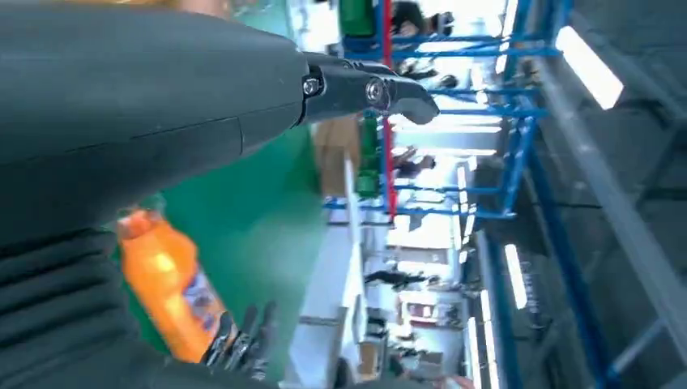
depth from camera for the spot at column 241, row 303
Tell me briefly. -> About 69.7 cm.
